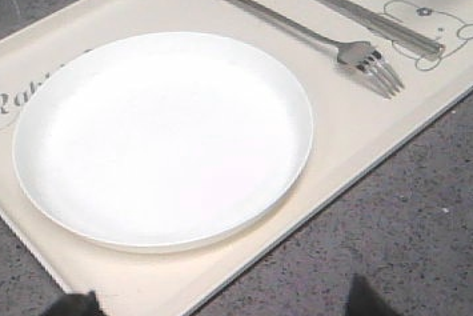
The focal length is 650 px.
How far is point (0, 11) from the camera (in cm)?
52.7
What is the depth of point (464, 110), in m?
0.423
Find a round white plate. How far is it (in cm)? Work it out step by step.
Position in the image: (161, 140)
Endpoints: (15, 142), (311, 142)
Span in pixels = 311 − 15 = 296 px
Real span ≈ 18.0 cm
Distance from the camera = focal length × real span / span in pixels = 650 × 18.0 / 296 = 39.5 cm
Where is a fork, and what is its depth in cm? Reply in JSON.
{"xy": [360, 54], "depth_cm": 44.5}
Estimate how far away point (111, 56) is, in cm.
45.2
